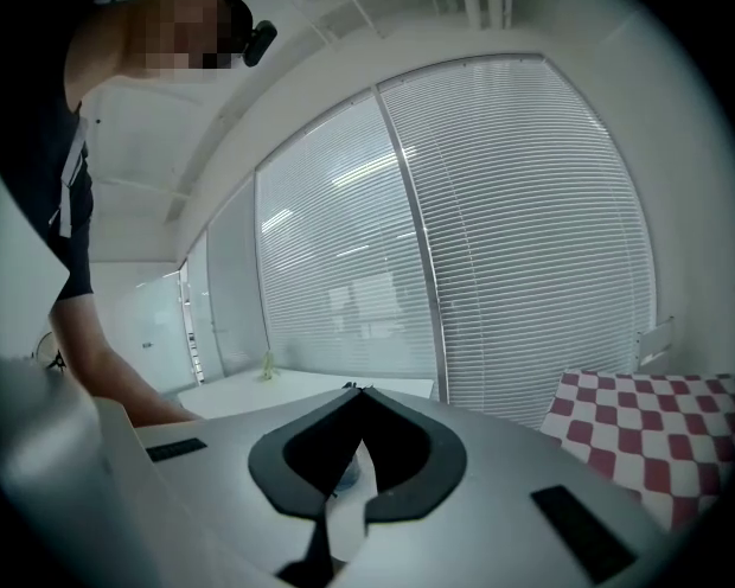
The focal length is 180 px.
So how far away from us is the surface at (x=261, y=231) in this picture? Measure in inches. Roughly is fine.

Depth: 42 in.

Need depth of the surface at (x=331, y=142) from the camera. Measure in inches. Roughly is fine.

32 in.

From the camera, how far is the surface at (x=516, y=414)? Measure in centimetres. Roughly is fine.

It's 52 cm away.

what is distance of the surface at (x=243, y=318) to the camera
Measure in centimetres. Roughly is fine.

Roughly 120 cm from the viewpoint.

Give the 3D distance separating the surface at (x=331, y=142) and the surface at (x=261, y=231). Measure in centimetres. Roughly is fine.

It comes to 70 cm.

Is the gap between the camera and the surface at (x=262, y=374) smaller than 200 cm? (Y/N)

Y

